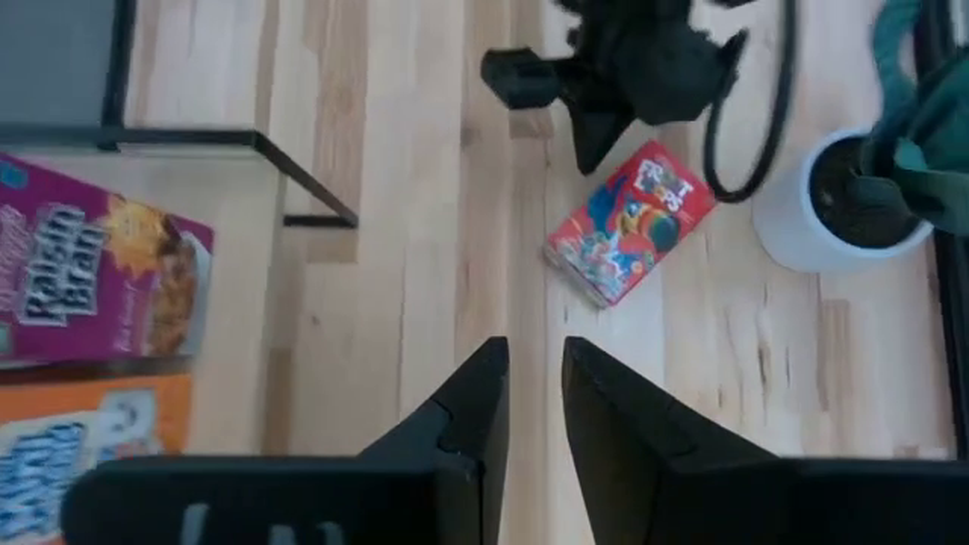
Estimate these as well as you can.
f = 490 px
Prompt: Does steering the gripper right carry it away from the white pot at pixel column 798, row 241? Return a boolean.
Response: False

Prompt: Is a rightward move of the red cereal box at pixel column 647, row 206 required to bring it in line with the stationary gripper? Return a boolean.
Response: False

Prompt: Would a 200 mm advance of the gripper leave its fingertips short of the spot where they're even with the red cereal box at pixel column 647, row 206? Return a boolean.
Response: True

